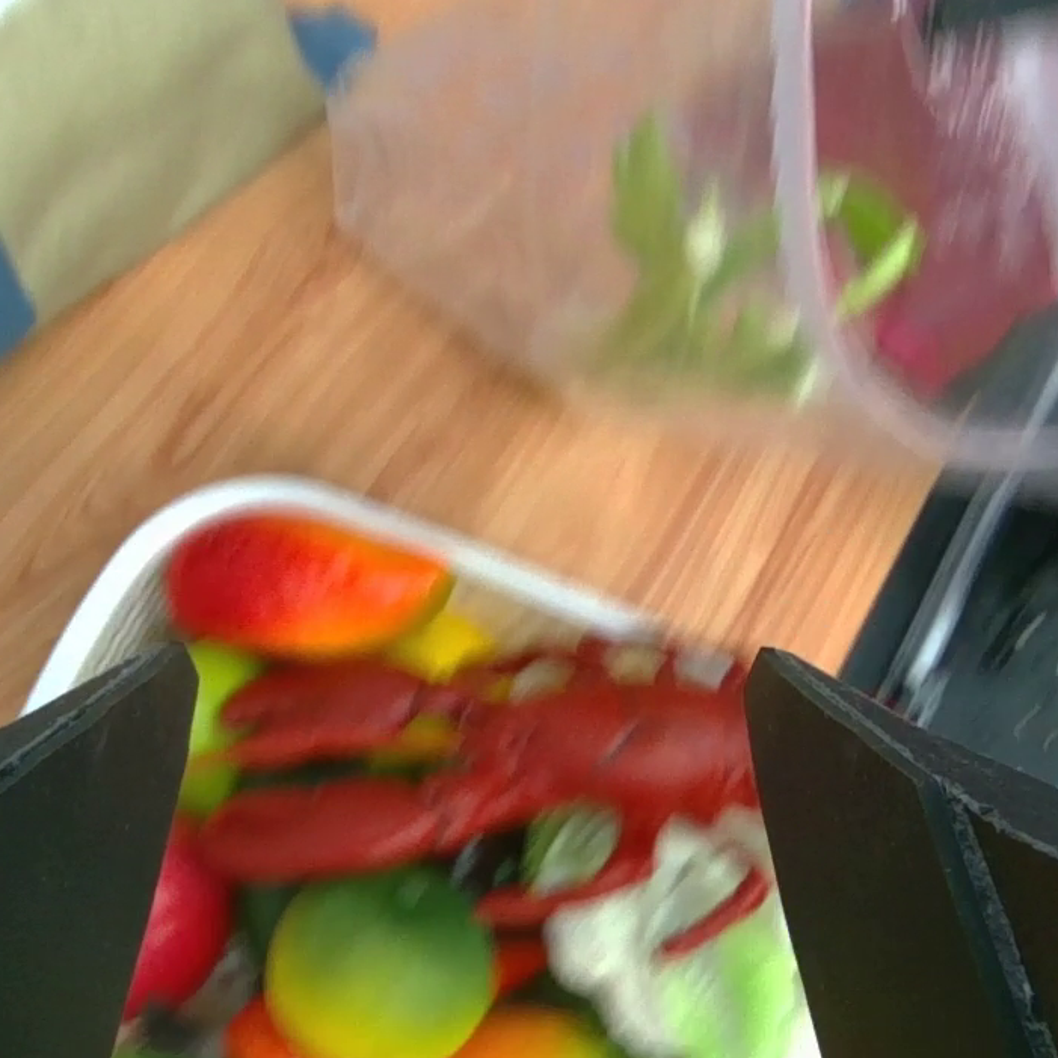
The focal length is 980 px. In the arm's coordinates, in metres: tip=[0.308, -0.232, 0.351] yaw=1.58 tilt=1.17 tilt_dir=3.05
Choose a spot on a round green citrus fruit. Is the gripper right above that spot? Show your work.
Round green citrus fruit: pixel (384, 948)
Where the gripper would land: (330, 770)
Offset right in the image ≈ 0.014 m
Offset up in the image ≈ -0.058 m
Image right, in the arm's axes = (cos(yaw), sin(yaw)) = (cos(1.58), sin(1.58)) = (-0.009, 1.000)
Image up, in the arm's axes = (-sin(yaw), cos(yaw)) = (-1.000, -0.009)
Move = offset right · image right + offset up · image up = 0.014 · (-0.009, 1.000) + (-0.058) · (-1.000, -0.009) = (0.058, 0.015) m
Target = tip + move = (0.308, -0.232) + (0.058, 0.015) = (0.366, -0.217) m
Length of the move = √(0.058² + 0.015²) = 0.060 m
Lined up (within 0.02 m)? 0.060 ≥ 0.02, so no
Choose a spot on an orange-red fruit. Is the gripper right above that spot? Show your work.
Orange-red fruit: pixel (290, 590)
Where the gripper would land: (330, 770)
Offset right in the image ≈ -0.019 m
Offset up in the image ≈ 0.067 m
Image right, in the arm's axes = (cos(yaw), sin(yaw)) = (cos(1.58), sin(1.58)) = (-0.009, 1.000)
Image up, in the arm's axes = (-sin(yaw), cos(yaw)) = (-1.000, -0.009)
Move = offset right · image right + offset up · image up = -0.019 · (-0.009, 1.000) + 0.067 · (-1.000, -0.009) = (-0.067, -0.020) m
Target = tip + move = (0.308, -0.232) + (-0.067, -0.020) = (0.241, -0.252) m
Length of the move = √((-0.067)² + (-0.020)²) = 0.070 m
Lined up (within 0.02 m)? 0.070 ≥ 0.02, so no
